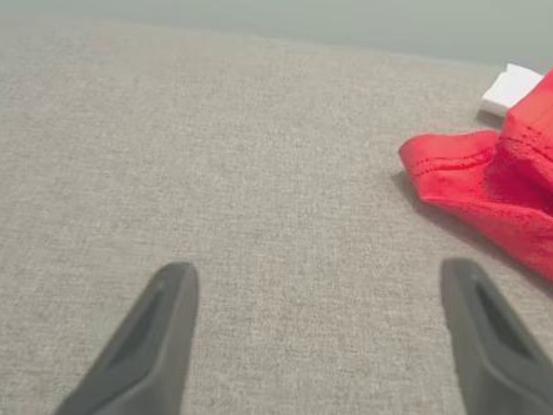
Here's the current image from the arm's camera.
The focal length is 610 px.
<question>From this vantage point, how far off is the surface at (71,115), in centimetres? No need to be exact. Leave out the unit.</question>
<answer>31</answer>
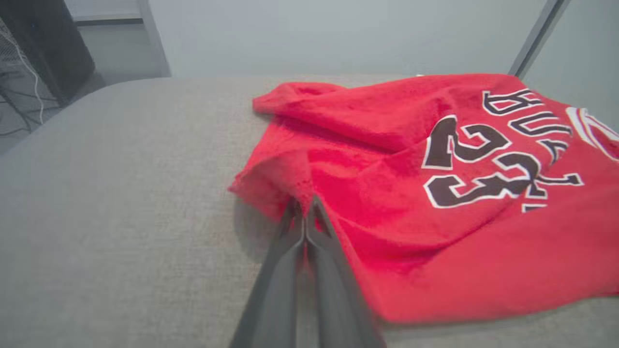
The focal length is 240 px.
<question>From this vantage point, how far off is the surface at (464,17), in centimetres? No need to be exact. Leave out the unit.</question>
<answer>54</answer>
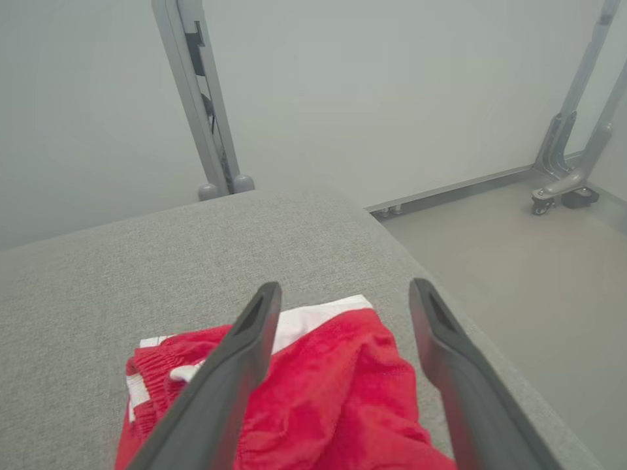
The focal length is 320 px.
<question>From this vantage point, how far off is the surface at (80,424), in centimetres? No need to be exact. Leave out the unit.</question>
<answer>18</answer>
